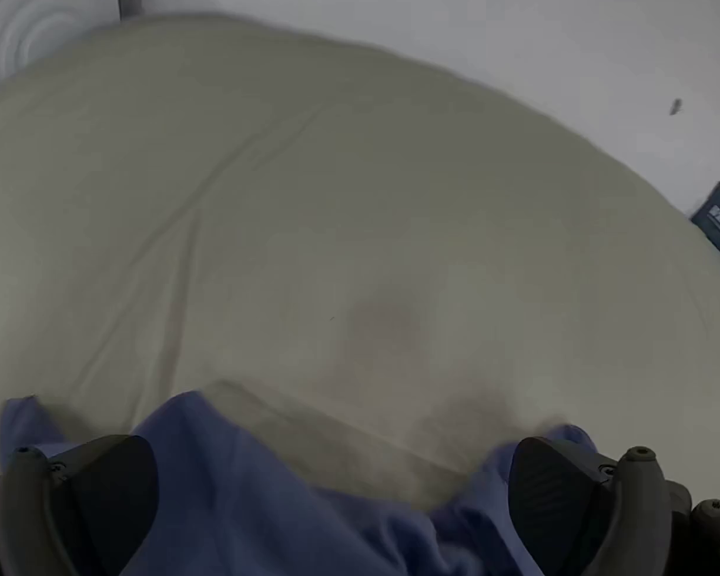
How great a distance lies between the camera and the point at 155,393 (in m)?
0.147

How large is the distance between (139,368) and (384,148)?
288 mm

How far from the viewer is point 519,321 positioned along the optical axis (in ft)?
0.734

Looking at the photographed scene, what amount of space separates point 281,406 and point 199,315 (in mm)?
72

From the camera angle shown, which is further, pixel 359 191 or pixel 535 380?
pixel 359 191

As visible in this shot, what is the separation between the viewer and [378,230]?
0.246 meters

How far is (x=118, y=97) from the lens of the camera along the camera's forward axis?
315 millimetres

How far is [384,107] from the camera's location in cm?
38.3

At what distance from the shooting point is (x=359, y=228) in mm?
242

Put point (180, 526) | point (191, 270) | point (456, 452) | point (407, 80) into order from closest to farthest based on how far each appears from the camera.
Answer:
point (180, 526) < point (456, 452) < point (191, 270) < point (407, 80)

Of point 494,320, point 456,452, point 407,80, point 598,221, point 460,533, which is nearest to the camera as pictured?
point 460,533

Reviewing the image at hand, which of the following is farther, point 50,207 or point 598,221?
point 598,221

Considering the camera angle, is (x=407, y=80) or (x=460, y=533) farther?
(x=407, y=80)

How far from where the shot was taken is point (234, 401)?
156 mm

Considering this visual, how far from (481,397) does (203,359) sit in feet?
0.527

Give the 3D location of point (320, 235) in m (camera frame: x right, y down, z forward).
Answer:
(-0.027, -0.037, 0.231)

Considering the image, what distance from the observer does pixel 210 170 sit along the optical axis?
0.827ft

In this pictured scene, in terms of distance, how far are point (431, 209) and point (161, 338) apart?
8.87 inches

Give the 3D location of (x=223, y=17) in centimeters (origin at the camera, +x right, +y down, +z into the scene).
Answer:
(-34.9, -72.5, 64.5)

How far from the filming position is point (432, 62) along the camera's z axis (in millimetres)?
649

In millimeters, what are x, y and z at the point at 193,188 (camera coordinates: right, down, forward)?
(-132, -79, 236)

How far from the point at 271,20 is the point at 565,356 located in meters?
0.982

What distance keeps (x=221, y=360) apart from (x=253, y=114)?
27.5 cm
